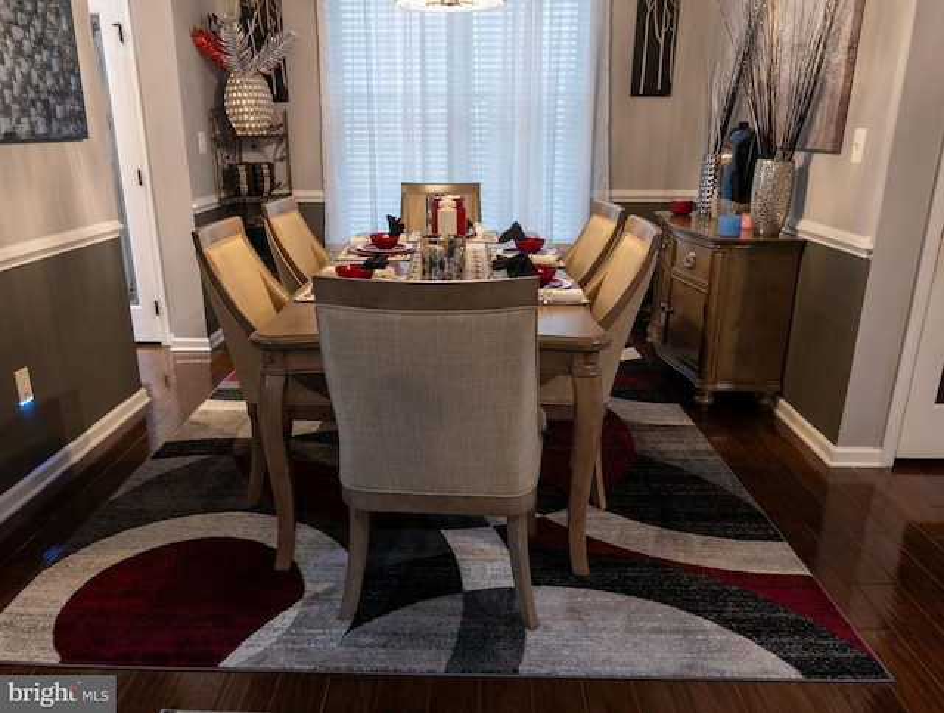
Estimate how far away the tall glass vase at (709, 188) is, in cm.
374.0
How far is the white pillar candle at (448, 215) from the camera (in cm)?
228.1
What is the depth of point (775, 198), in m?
3.061
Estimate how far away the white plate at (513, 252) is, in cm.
299.7
